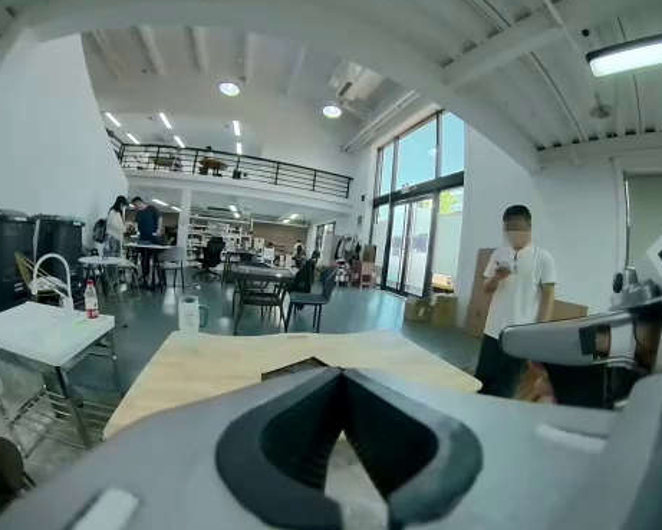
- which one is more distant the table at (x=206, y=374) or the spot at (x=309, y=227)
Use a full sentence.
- In this photo, of the table at (x=206, y=374) and the spot at (x=309, y=227), the more distant one is the spot at (x=309, y=227).
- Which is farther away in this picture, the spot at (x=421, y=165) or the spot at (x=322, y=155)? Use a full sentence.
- In this photo, of the spot at (x=421, y=165) and the spot at (x=322, y=155), the more distant one is the spot at (x=322, y=155).
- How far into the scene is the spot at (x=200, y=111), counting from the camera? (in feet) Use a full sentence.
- The camera sees the spot at (x=200, y=111) at a depth of 16.5 ft.
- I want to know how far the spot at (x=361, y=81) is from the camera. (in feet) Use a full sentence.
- Along the camera's viewing axis, the spot at (x=361, y=81) is 12.9 ft out.
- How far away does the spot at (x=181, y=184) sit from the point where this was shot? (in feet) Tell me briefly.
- The spot at (x=181, y=184) sits 16.9 ft from the camera.
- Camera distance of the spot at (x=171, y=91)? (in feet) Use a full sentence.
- The spot at (x=171, y=91) lies at roughly 14.5 ft from the camera.
